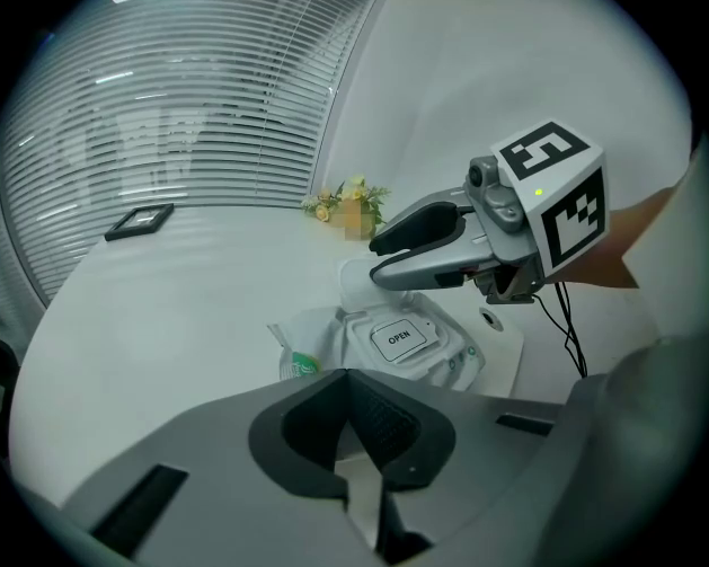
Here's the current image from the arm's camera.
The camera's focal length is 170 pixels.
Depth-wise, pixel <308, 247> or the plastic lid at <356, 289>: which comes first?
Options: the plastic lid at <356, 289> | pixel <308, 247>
the plastic lid at <356, 289>
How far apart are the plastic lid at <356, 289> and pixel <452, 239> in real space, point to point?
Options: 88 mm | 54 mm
88 mm
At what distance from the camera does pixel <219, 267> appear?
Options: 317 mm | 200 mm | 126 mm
200 mm
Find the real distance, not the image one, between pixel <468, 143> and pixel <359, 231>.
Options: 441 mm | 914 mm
441 mm
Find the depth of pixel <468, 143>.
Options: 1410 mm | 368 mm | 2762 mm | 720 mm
368 mm
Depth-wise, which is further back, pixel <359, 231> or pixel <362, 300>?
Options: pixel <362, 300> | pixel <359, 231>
pixel <359, 231>
